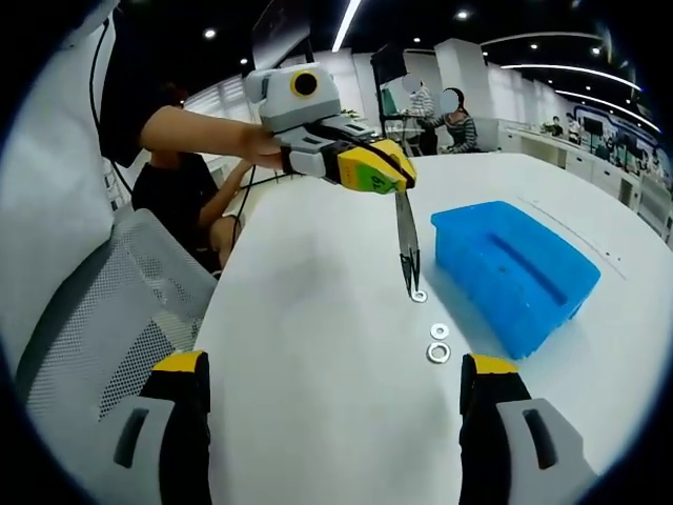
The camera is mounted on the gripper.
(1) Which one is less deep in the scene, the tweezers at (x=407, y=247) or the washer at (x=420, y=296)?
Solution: The tweezers.
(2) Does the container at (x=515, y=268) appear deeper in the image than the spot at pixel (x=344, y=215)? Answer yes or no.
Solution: No.
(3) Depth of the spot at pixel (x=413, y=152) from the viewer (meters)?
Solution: Roughly 2.094 m.
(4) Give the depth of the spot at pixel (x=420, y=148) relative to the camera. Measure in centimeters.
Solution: Roughly 208.3 cm.
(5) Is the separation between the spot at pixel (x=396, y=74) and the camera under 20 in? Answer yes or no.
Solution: No.
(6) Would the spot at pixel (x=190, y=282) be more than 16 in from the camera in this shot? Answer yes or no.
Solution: No.
